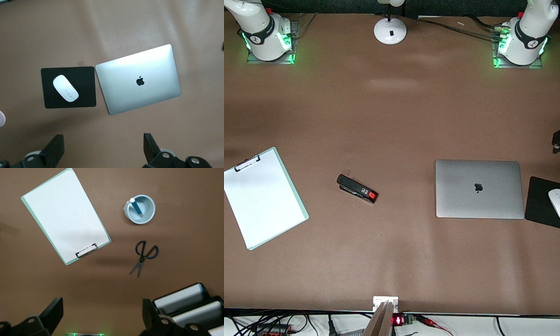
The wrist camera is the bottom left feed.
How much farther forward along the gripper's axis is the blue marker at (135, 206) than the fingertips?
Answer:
29.7 centimeters
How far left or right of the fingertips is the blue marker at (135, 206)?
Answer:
8.8 centimeters right
